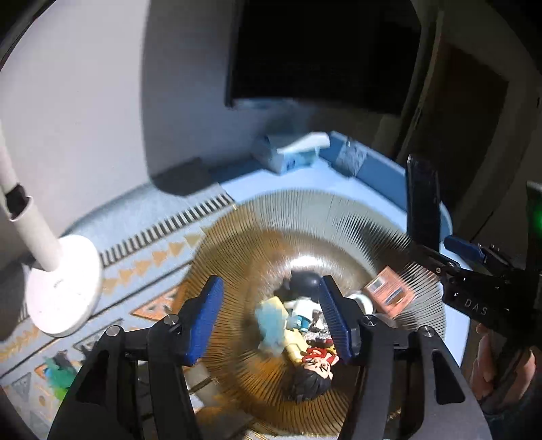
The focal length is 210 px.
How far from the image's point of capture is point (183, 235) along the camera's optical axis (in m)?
0.277

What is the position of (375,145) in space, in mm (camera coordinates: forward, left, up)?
(1065, -636, 484)

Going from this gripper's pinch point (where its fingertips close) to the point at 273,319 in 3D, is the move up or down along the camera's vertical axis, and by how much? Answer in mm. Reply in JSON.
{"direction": "down", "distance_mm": 55}

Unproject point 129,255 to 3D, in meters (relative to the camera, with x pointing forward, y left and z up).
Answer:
(0.235, 0.190, -0.039)

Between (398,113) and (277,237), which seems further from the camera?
(398,113)

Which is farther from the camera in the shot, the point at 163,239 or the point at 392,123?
the point at 392,123

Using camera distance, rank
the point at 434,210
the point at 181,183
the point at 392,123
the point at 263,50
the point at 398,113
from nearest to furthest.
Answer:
the point at 263,50 < the point at 434,210 < the point at 181,183 < the point at 398,113 < the point at 392,123

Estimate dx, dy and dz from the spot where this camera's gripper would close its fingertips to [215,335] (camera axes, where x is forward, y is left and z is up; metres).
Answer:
(0.025, 0.045, -0.058)

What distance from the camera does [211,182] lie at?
0.365 meters

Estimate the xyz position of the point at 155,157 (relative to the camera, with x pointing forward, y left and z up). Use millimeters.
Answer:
(296, 189, 114)

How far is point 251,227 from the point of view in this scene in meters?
0.239

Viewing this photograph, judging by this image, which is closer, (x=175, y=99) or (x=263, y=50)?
(x=263, y=50)

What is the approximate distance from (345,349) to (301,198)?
216 millimetres

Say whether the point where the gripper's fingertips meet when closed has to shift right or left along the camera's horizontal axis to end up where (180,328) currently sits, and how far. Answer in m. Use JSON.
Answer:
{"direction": "left", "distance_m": 0.035}

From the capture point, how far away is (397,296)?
20.0 centimetres

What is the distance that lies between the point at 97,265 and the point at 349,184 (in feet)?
1.653

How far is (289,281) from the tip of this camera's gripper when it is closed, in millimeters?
122

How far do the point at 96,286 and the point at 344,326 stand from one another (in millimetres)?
262

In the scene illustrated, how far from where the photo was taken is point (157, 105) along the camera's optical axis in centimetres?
24.1

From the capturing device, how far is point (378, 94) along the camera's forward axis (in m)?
0.482

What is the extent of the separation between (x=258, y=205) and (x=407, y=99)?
166.6 centimetres

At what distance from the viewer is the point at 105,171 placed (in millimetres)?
239

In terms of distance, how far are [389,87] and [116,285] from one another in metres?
0.870

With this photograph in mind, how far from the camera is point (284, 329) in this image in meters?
0.189

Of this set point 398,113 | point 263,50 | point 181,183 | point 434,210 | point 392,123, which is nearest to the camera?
point 263,50

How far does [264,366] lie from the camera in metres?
0.172

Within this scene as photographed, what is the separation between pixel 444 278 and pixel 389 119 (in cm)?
128.2
